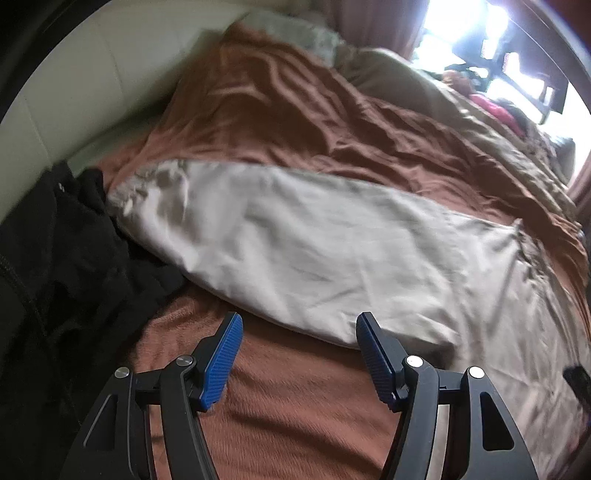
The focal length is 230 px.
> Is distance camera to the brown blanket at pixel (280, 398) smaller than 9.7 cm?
No
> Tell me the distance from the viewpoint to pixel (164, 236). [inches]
Close to 7.8 in.
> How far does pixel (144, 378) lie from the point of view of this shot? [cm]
Roughly 6.1 cm from the viewpoint.
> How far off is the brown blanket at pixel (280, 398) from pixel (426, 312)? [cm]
The distance is about 16.3 cm.
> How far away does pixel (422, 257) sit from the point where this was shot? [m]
0.249 m, roughly.
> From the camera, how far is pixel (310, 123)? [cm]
Somewhere near 35.5 cm.
